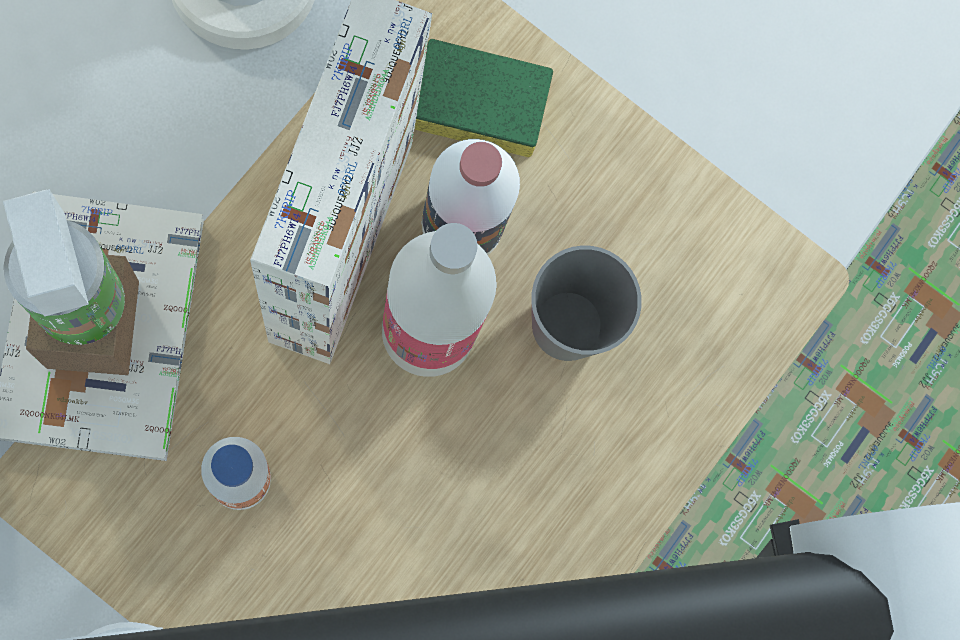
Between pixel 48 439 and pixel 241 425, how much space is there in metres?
0.149

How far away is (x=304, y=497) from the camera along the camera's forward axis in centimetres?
134.2

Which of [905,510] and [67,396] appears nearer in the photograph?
[905,510]

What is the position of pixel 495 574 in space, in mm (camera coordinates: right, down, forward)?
(12, 202, 1343)

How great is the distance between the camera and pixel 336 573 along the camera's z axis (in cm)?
133.3

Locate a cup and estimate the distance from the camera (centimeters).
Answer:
(584, 303), 138.6 centimeters

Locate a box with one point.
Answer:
[45,252]

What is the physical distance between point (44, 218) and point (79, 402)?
0.946 feet

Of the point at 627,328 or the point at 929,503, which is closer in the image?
the point at 627,328

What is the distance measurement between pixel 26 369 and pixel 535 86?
1.526ft

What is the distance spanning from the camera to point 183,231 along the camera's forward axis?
1.355 metres

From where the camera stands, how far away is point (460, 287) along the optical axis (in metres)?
1.142

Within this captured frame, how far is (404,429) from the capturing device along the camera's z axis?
4.457 feet

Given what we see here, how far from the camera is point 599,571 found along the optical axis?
135.0 cm

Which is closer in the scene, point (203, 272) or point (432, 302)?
point (432, 302)

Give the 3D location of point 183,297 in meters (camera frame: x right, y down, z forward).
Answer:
(-0.236, -0.018, 1.345)

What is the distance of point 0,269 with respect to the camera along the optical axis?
1.355 meters

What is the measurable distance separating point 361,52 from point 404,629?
21.63 inches

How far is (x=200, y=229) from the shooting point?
1374 millimetres
